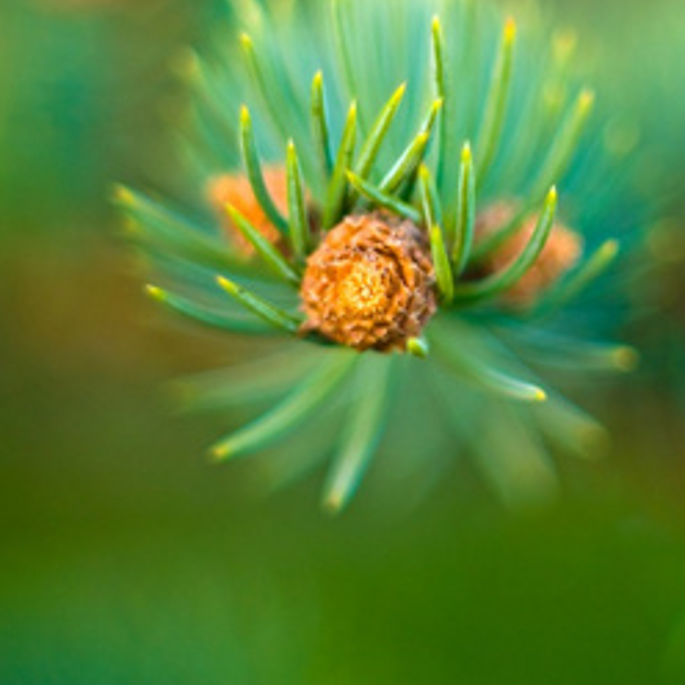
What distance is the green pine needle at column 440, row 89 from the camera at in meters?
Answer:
0.116 m
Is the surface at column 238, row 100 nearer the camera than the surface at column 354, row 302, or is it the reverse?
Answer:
the surface at column 354, row 302
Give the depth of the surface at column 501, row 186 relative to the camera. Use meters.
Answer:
0.136 m
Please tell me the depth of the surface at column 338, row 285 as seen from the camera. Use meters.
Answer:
0.116 m
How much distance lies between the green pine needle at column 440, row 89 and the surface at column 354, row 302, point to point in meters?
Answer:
0.014 m
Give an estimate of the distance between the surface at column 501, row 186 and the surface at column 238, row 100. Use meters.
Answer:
0.022 m
